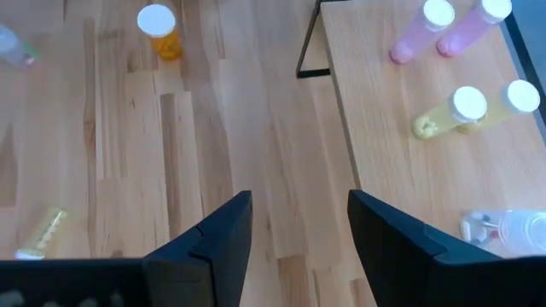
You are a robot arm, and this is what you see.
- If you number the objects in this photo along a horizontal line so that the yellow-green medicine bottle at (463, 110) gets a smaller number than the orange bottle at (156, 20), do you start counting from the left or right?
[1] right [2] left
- 1
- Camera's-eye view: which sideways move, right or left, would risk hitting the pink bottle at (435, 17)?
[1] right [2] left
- 1
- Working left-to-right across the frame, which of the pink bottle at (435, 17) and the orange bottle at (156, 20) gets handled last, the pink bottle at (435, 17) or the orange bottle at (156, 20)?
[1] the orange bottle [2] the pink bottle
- 2
